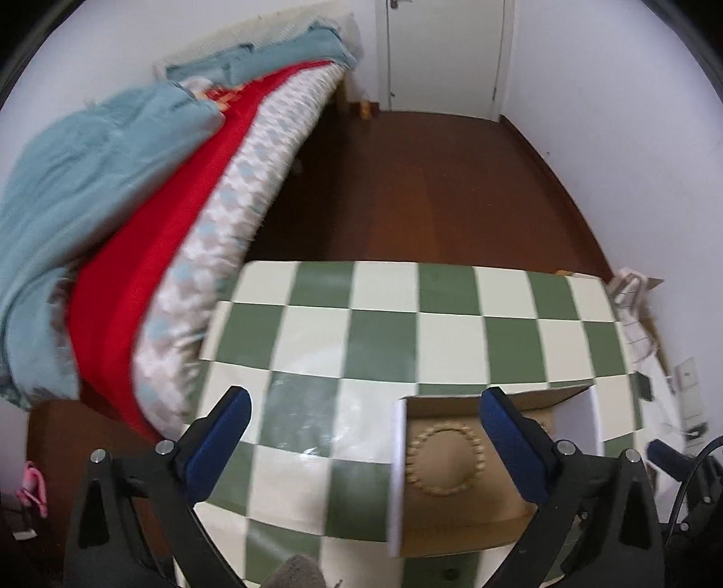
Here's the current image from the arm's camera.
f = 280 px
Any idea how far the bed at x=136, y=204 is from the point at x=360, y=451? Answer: The distance is about 0.555 m.
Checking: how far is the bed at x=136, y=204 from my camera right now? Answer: Maybe 0.366 m.
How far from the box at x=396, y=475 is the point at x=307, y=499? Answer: About 0.108 m apart.
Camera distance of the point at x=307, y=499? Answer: Roughly 0.205 m.
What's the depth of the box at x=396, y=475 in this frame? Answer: I'd estimate 0.157 m.
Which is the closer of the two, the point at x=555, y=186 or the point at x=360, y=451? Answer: the point at x=360, y=451
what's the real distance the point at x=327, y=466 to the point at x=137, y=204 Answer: Estimated: 0.543 m.
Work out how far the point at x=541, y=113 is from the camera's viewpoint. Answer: Roughly 1.054 m from the viewpoint.
